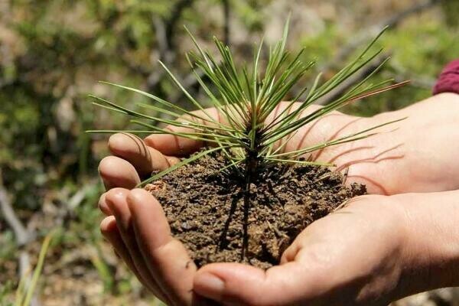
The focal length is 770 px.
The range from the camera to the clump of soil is thirty-six centimetres.
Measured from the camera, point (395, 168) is forty-three centimetres away.
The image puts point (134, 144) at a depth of thirty-eight centimetres.
